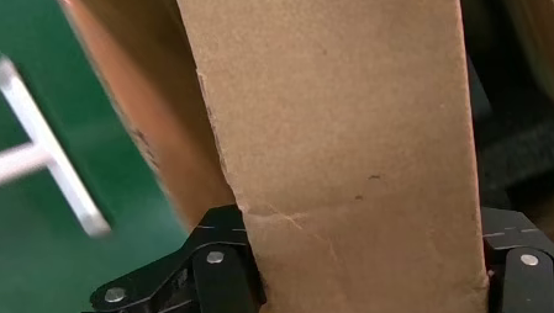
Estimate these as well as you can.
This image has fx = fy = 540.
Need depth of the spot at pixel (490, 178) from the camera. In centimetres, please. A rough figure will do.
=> 46
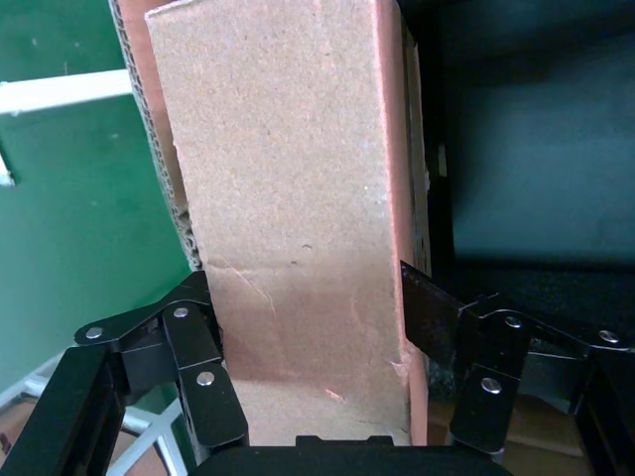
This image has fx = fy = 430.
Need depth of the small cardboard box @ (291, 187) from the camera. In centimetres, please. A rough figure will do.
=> 11
